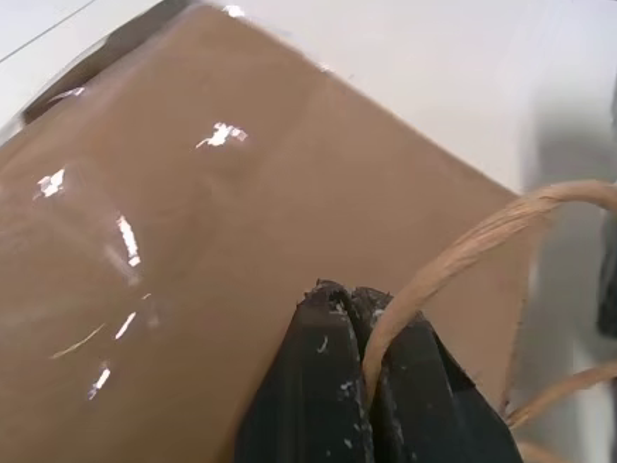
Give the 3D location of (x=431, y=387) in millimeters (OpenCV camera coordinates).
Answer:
(14, 18, 65)

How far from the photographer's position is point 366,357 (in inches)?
2.72

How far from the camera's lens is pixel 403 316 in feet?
0.241

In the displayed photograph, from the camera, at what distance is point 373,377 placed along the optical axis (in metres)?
0.068

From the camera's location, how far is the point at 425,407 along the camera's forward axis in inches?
2.46

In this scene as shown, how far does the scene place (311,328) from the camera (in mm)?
75

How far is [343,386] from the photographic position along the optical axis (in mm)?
64

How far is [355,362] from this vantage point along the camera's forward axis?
6.9 cm

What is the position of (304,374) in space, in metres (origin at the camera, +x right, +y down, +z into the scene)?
(-0.001, 0.017, 0.066)

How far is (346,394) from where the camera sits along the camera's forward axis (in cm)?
6.3

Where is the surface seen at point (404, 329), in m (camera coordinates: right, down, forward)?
(0.013, 0.013, 0.074)

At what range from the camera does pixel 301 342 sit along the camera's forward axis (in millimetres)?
72
